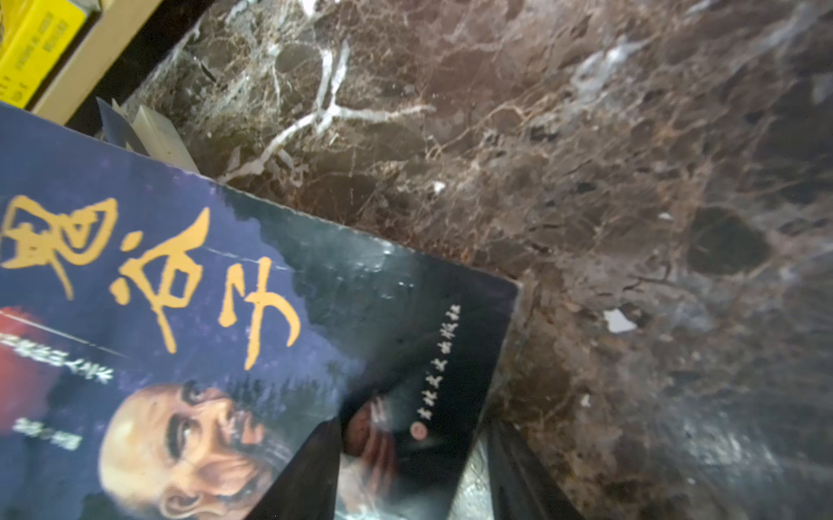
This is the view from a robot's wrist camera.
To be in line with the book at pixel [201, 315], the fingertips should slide 75 mm to the left.
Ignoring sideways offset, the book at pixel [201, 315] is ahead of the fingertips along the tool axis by 27 mm.
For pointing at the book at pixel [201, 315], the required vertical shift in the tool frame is up.
